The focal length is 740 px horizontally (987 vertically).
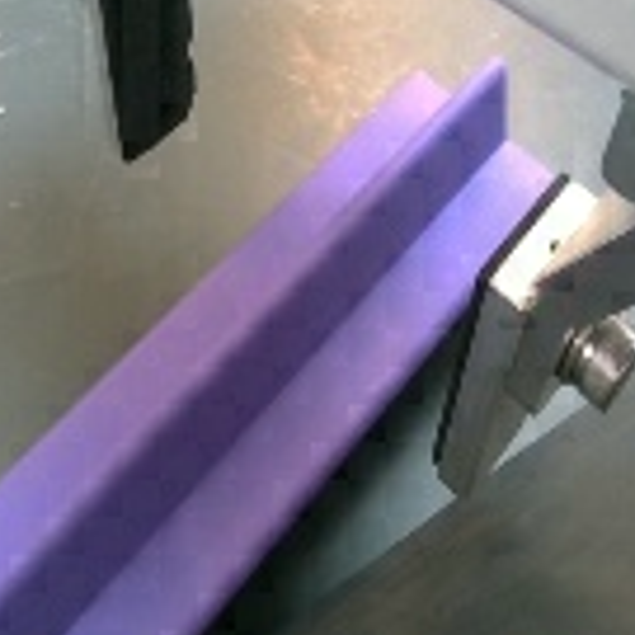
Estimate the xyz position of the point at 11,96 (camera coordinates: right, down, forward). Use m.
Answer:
(-0.094, -0.051, 0.223)

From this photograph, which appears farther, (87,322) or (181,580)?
(87,322)

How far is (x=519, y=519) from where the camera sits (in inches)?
5.44

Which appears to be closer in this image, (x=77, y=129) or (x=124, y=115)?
(x=124, y=115)

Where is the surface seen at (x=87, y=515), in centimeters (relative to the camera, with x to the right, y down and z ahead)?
(-4.1, 2.6, 12.6)

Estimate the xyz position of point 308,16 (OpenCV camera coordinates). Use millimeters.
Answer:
(-4, -73, 247)

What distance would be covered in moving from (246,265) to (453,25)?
0.13 meters

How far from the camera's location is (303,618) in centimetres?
14.3

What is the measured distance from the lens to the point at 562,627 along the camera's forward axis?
0.343 feet

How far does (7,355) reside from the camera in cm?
17.9

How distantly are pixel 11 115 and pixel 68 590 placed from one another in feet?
0.44

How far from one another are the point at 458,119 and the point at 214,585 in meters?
0.09

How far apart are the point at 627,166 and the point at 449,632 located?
5.8cm

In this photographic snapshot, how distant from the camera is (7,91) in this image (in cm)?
22.4

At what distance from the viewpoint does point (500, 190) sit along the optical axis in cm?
17.3

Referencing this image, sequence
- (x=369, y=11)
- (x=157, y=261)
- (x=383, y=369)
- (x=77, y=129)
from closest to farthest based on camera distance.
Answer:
1. (x=383, y=369)
2. (x=157, y=261)
3. (x=77, y=129)
4. (x=369, y=11)

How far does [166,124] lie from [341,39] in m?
0.08

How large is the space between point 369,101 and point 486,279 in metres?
0.12

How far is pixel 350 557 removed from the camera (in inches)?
6.26

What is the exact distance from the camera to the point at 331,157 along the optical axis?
0.573ft

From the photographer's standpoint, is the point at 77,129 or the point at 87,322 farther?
the point at 77,129

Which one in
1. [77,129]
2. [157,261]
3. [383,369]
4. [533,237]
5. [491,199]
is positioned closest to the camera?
[533,237]

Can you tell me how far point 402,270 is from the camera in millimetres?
161
